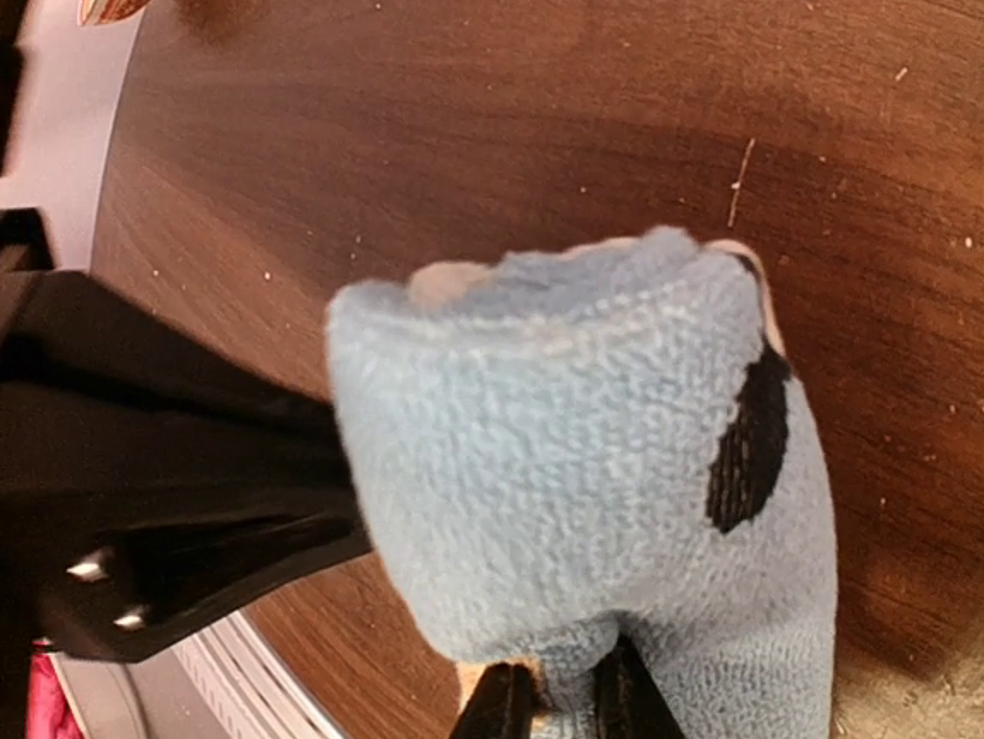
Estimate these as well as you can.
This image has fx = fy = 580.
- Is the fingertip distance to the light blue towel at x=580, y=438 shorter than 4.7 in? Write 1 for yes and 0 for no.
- 1
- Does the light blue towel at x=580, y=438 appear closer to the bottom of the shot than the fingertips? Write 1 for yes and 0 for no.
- 0
